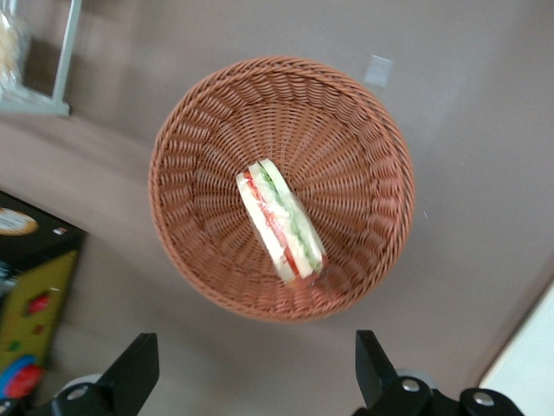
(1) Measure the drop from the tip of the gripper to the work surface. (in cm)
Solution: 27.0
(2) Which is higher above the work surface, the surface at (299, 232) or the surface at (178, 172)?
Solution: surface at (299, 232)
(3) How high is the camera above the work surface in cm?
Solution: 41.6
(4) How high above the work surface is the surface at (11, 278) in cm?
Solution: 11.5
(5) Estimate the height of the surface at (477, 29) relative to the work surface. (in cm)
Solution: 0.0
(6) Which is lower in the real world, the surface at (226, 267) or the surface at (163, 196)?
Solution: surface at (226, 267)
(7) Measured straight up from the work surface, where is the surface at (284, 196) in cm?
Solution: 6.4
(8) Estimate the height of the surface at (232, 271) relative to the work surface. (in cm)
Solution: 1.9
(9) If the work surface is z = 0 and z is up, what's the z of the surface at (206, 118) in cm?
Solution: 2.9
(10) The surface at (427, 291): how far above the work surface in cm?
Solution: 0.0
